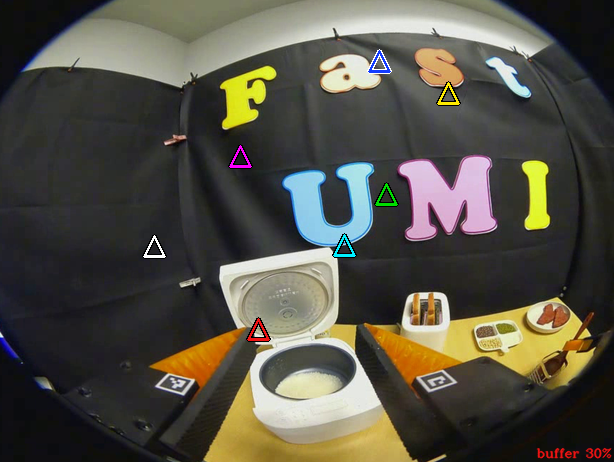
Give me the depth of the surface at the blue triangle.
Approximately 62.7 centimeters.
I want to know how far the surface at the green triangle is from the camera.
The surface at the green triangle sits about 72.8 centimeters away.
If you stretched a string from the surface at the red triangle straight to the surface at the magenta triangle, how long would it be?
I'd say 72.6 centimeters.
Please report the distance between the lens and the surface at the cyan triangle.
Estimated at 79.4 centimeters.
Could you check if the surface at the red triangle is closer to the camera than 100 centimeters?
Yes
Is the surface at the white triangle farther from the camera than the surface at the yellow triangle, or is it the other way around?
the surface at the white triangle
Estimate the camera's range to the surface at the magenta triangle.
About 84.7 centimeters.
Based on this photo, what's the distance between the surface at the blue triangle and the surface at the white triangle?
About 125.4 centimeters apart.
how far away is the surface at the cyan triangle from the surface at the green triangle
approx 24.6 centimeters
